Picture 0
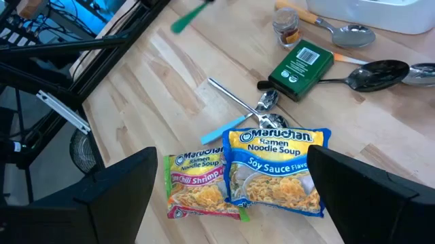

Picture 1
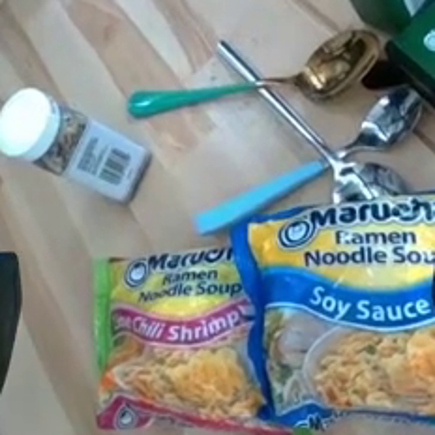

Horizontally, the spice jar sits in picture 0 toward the right.
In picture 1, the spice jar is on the left.
